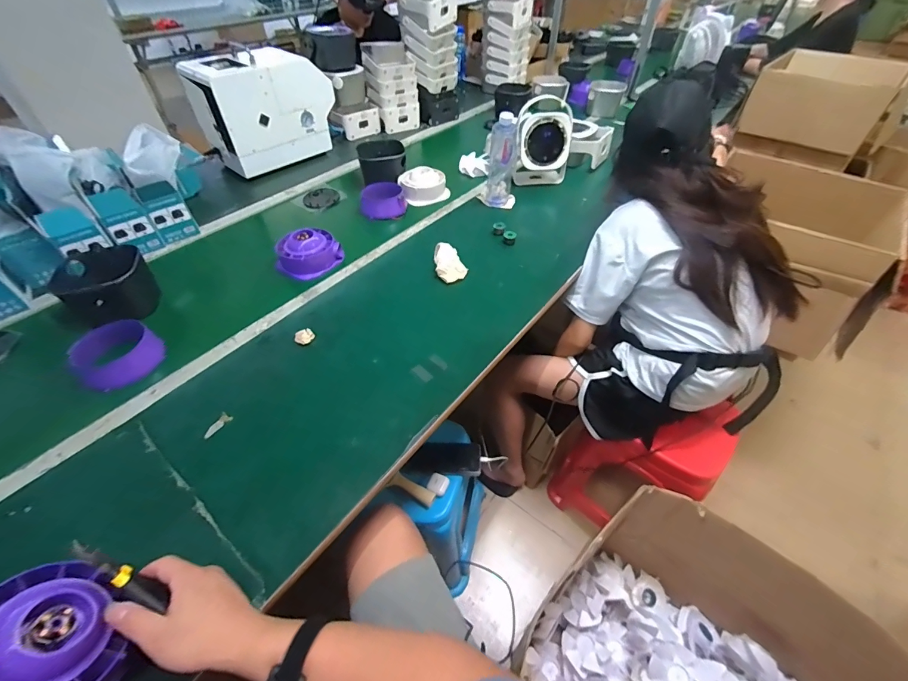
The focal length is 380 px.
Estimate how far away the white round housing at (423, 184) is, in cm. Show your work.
Edges: (402, 192), (445, 179)
True size ≈ 13.4 cm
Apparent size = √((445 - 402)² + (192 - 179)²) = 45 px
Distance = focal length · true size / apparent size = 380 · 13.4 / 45 = 113.2 cm
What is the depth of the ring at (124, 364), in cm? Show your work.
Edges: (67, 356), (165, 356)
True size ≈ 17.4 cm
Apparent size = 165 - 67 = 98 px
Distance = focal length · true size / apparent size = 380 · 17.4 / 98 = 67.5 cm
